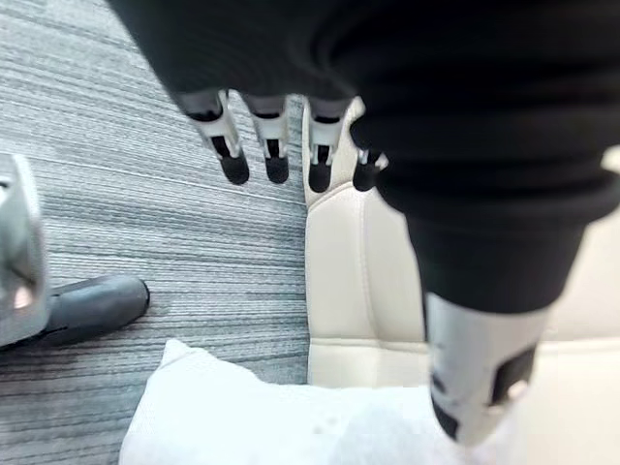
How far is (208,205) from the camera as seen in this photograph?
1.486 feet

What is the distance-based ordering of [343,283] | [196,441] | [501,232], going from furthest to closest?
[343,283] → [196,441] → [501,232]

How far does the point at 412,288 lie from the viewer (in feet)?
0.769

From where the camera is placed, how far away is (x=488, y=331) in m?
0.064

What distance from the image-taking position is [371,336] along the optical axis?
0.290 metres

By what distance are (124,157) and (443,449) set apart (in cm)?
48.5

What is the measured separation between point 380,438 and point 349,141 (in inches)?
11.54

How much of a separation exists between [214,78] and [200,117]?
4.1 centimetres

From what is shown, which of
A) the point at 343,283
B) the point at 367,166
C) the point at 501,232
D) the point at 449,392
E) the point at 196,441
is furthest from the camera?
the point at 343,283

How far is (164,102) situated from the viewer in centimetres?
45.6

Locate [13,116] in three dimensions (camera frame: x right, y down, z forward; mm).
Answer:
(-386, -160, 366)

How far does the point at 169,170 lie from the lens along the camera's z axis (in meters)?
0.439

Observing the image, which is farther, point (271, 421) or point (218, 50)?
point (271, 421)

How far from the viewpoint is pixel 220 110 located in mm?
109

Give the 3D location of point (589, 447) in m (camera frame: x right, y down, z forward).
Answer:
(0.143, 0.107, 0.149)

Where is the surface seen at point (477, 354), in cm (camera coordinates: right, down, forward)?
(3.8, 2.6, 6.9)

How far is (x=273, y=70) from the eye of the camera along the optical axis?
6.5cm

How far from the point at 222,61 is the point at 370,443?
0.171 meters

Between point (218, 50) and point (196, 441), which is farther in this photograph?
point (196, 441)

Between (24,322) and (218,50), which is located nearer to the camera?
(218,50)

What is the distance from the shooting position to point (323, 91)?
0.070 m

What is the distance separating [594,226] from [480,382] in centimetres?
17.6

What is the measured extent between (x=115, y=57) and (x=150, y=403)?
0.481 meters
